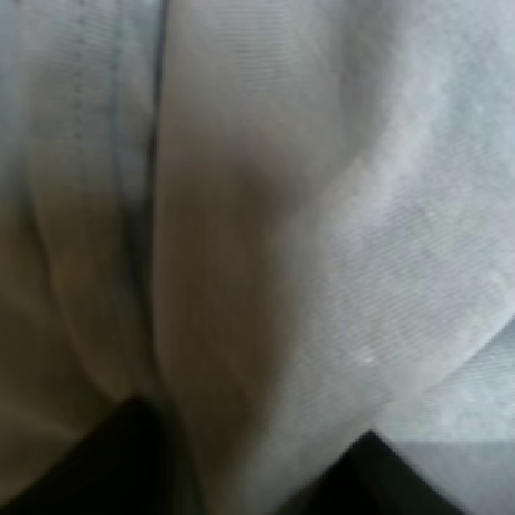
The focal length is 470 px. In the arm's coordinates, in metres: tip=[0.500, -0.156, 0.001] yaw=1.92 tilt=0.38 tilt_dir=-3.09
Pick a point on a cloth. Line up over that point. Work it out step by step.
Cloth: at (311, 219)
Going straight down, the gripper lands at: (235, 423)
Error right in the picture: about 0.012 m
Error up in the picture: about 0.042 m
Picture right, in the arm's axes = (cos(yaw), sin(yaw)) = (cos(1.92), sin(1.92)) = (-0.342, 0.940)
Picture up, in the arm's axes = (-sin(yaw), cos(yaw)) = (-0.940, -0.342)
Move = error right * picture right + error up * picture up = 0.012 * (-0.342, 0.940) + 0.042 * (-0.940, -0.342) = (-0.044, -0.003) m
New position = tip + move = (0.500, -0.156) + (-0.044, -0.003) = (0.456, -0.159) m
Distance to move = sqrt((-0.044)^2 + (-0.003)^2) = 0.044 m
Lined up before the move (within 0.02 m)? 0.044 >= 0.02, so no
